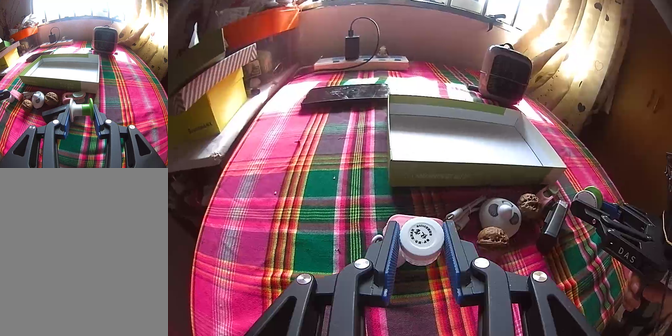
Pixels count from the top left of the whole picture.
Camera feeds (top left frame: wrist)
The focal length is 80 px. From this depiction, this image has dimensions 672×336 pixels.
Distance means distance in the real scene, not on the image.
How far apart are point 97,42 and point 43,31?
1.963 ft

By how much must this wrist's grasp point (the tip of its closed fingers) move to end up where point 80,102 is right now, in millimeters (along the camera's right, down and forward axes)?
(-3, -1, 39)

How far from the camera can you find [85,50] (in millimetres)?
403

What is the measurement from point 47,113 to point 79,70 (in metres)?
0.169

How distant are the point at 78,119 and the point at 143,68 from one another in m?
0.355

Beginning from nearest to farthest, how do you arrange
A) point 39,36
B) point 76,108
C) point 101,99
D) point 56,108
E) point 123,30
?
point 76,108 < point 56,108 < point 101,99 < point 123,30 < point 39,36

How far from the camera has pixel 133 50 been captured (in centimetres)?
51.4

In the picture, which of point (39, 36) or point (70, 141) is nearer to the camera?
point (70, 141)

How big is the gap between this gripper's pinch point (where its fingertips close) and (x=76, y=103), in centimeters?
3.9

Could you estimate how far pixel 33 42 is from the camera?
565 mm

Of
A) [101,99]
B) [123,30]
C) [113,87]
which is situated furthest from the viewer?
[123,30]

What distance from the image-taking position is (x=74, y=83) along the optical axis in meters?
0.172

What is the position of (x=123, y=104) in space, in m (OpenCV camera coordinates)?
(0.090, 0.047, 0.162)

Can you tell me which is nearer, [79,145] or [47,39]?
[79,145]

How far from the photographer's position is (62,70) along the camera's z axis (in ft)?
0.849

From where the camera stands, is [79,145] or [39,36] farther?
[39,36]

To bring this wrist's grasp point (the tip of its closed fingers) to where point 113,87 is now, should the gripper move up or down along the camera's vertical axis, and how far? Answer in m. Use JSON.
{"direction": "up", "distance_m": 0.033}

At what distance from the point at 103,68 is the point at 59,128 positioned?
0.242 meters

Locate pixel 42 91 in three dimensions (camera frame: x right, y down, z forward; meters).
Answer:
(-0.111, 0.020, 0.194)

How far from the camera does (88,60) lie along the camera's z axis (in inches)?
11.26

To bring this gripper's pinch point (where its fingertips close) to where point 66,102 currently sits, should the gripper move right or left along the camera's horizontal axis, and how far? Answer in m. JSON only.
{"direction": "left", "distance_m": 0.031}

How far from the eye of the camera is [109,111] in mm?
153

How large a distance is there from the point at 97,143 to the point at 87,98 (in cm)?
10.2

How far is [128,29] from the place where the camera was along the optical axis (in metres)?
0.435

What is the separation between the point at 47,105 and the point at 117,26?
715mm

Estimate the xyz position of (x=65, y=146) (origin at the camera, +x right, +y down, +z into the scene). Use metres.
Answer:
(-0.030, 0.106, 0.102)

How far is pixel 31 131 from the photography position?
53 mm
